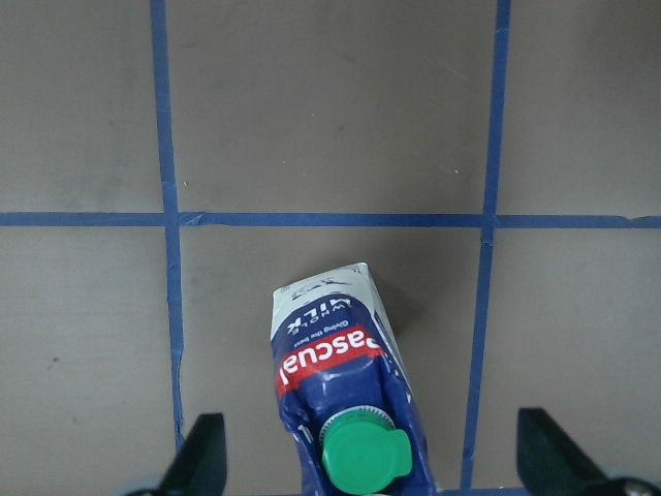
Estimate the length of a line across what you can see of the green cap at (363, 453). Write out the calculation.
Physical size ≈ 3.4 cm
Endpoints: (322, 453), (410, 453)
Size in the image = 410 − 322 = 88 px
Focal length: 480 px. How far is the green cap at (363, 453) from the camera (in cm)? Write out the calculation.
Depth = focal length × physical size ÷ size in the image = 480 × 3.4 ÷ 88 = 18.5 cm
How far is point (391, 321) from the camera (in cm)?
37.9
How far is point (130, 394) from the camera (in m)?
0.379
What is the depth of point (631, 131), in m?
0.358
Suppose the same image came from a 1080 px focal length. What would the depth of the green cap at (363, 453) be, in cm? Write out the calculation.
Depth = focal length × physical size ÷ size in the image = 1080 × 3.4 ÷ 88 = 41.7 cm
